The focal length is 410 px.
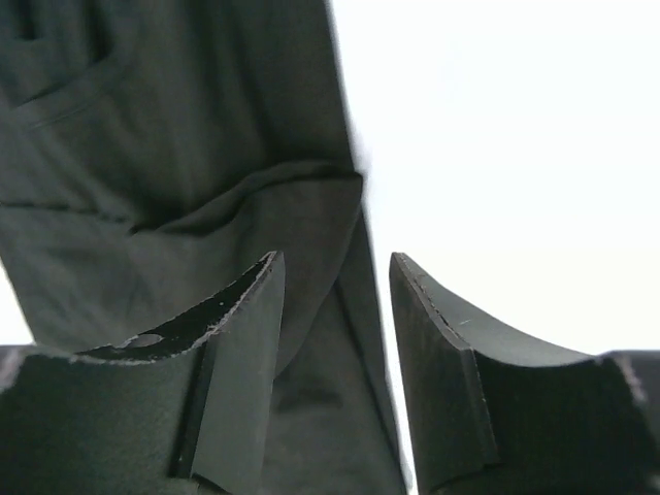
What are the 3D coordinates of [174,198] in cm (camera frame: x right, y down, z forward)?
(-8.3, -2.3, 22.1)

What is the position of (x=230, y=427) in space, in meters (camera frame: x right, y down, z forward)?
(-0.022, 0.041, 0.089)

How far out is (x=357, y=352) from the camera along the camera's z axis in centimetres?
21.8

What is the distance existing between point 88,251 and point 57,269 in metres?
0.037

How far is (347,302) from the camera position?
0.208m

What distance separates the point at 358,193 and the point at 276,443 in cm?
17.0

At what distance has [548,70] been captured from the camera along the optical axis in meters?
0.161

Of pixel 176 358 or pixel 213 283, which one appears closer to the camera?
pixel 176 358

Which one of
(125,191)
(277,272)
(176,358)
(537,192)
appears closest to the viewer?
(176,358)

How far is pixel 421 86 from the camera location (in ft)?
0.581

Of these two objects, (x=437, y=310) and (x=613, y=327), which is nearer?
(x=437, y=310)

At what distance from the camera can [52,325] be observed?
304 mm

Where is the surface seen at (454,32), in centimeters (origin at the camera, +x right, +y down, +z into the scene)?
(5.1, -8.5, 16.7)

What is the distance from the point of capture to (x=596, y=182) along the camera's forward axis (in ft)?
0.547

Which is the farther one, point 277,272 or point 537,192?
point 537,192

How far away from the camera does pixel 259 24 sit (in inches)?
6.94

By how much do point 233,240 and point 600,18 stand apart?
0.589 ft

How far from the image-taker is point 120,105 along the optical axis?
210mm

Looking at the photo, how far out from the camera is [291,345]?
0.728 ft

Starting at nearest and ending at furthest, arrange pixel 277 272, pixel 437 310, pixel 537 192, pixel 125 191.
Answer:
pixel 437 310 < pixel 277 272 < pixel 537 192 < pixel 125 191

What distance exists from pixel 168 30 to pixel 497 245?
17.9 cm

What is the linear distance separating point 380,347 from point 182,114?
0.154m

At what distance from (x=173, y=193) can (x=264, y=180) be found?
0.057 metres
